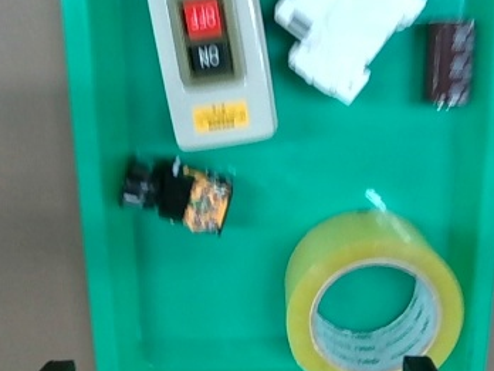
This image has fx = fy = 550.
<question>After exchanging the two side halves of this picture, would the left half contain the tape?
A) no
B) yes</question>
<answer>B</answer>
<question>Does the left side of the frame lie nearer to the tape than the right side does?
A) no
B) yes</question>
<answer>A</answer>
